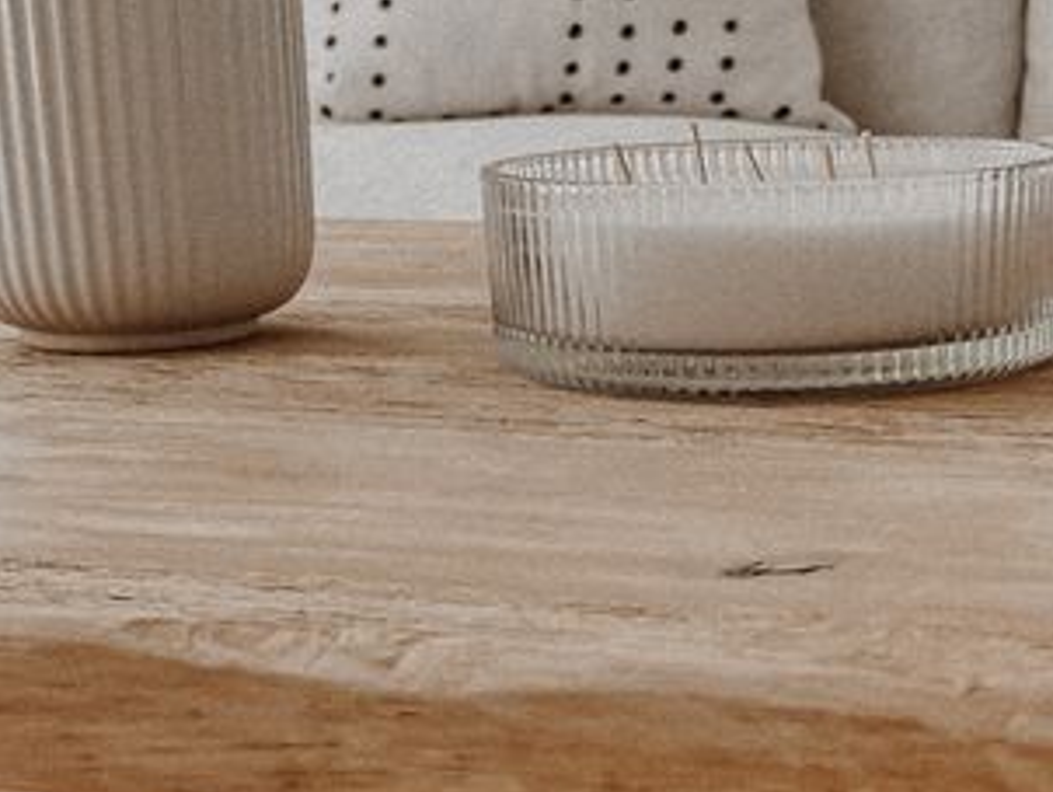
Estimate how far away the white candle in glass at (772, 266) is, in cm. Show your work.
Edges: (556, 256), (986, 258)
Real size: about 13.2 cm
Apparent size = sqrt((986 - 556)^2 + (258 - 256)^2) = 430 px
Focal length: about 2550 px
Depth = focal length * real size / apparent size = 2550 * 13.2 / 430 = 78.3 cm
